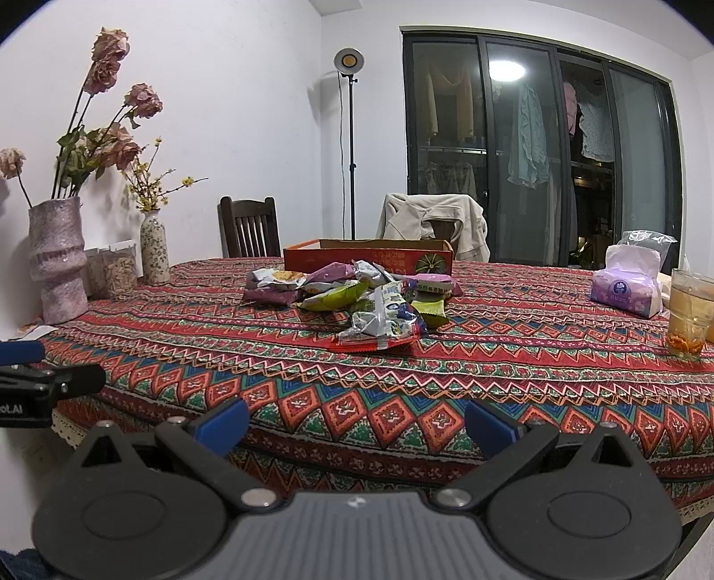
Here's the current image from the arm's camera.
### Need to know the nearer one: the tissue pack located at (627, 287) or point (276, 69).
The tissue pack located at (627, 287).

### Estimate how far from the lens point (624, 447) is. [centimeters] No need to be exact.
6 centimeters.

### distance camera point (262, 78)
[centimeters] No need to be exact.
124 centimeters.

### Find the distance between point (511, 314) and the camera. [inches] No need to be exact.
17 inches.

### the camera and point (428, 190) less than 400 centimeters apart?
Yes.

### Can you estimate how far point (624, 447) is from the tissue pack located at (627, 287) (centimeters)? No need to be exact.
55 centimeters.

